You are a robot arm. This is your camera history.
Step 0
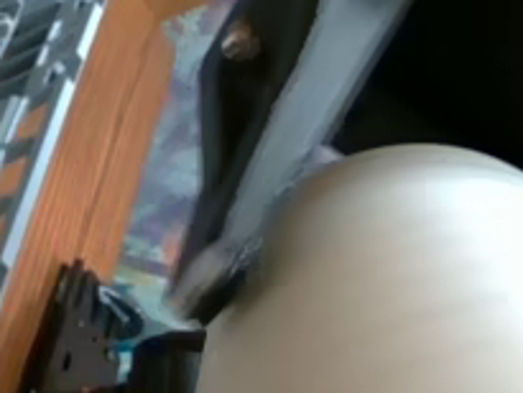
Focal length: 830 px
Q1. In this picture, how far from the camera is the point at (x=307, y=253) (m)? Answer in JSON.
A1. {"value_m": 0.101}

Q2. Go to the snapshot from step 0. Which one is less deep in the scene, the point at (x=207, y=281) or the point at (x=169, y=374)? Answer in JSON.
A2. {"value": "point at (x=207, y=281)"}

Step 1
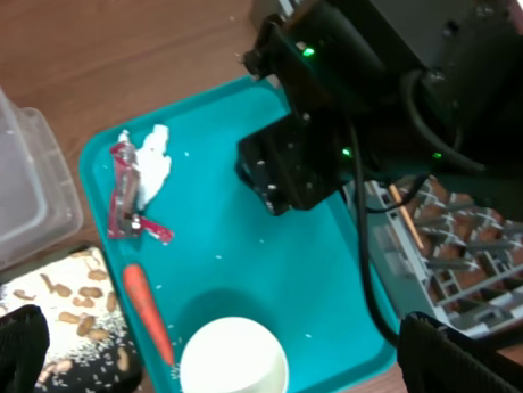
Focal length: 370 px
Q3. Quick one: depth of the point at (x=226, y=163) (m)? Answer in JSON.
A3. {"value_m": 0.491}

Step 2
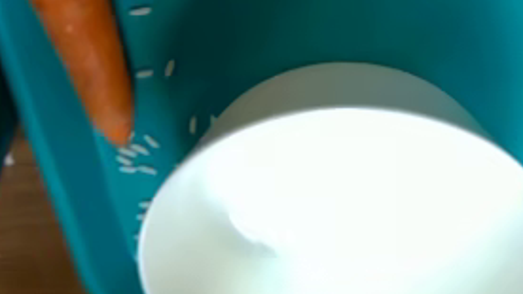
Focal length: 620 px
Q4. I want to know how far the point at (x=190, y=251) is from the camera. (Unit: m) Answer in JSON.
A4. {"value_m": 0.202}

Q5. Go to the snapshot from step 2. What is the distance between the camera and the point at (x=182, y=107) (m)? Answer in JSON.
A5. {"value_m": 0.204}

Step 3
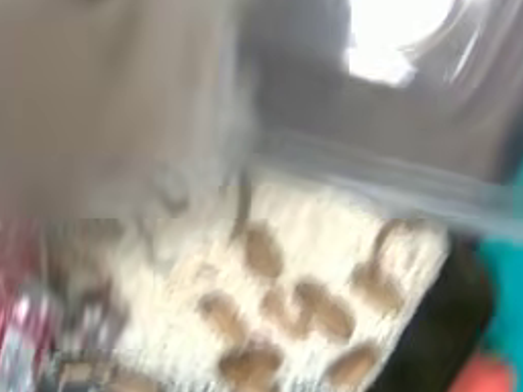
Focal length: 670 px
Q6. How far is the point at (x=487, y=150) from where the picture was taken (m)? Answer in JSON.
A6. {"value_m": 0.250}

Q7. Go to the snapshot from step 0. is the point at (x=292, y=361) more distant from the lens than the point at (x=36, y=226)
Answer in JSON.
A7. {"value": false}

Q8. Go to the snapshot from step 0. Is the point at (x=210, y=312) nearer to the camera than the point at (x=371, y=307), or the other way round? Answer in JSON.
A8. {"value": "point at (x=371, y=307)"}

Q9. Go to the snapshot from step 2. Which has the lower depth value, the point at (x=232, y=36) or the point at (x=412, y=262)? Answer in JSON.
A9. {"value": "point at (x=232, y=36)"}

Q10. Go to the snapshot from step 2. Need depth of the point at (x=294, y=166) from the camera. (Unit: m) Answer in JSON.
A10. {"value_m": 0.210}

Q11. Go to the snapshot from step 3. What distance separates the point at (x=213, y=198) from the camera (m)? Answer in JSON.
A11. {"value_m": 0.255}

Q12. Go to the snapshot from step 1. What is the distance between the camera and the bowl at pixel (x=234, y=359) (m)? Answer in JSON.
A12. {"value_m": 0.419}

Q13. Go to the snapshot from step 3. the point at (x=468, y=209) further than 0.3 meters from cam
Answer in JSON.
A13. {"value": false}

